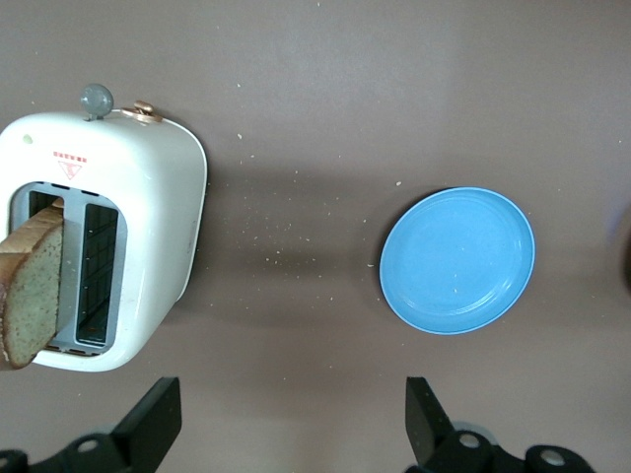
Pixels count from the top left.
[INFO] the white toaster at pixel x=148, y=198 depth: 11.8 inches.
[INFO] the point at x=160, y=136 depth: 13.6 inches.
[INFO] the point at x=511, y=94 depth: 17.4 inches.
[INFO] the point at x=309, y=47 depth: 16.4 inches.
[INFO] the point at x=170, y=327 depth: 20.2 inches.
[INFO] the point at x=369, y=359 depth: 21.4 inches.
